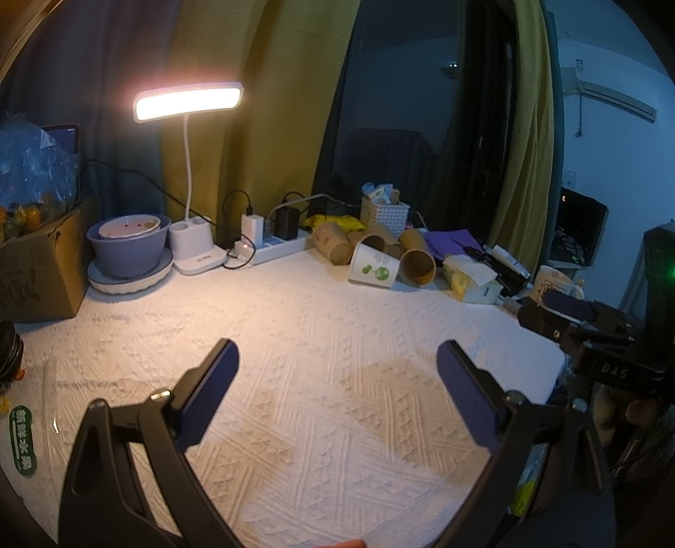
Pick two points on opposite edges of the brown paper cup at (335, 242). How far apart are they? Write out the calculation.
Actual size ~ 5.9 cm
Edges: (321, 253), (345, 236)
Size in pixels = sqrt((345 - 321)**2 + (253 - 236)**2) = 29 px
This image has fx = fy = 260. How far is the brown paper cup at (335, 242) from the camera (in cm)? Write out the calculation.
Depth = focal length * actual size / size in pixels = 260 * 5.9 / 29 = 52.9 cm
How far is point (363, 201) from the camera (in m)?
0.643
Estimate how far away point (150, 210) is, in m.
0.395
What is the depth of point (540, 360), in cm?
29.7
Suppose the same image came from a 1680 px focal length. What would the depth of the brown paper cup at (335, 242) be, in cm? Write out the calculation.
Depth = focal length * actual size / size in pixels = 1680 * 5.9 / 29 = 341.8 cm
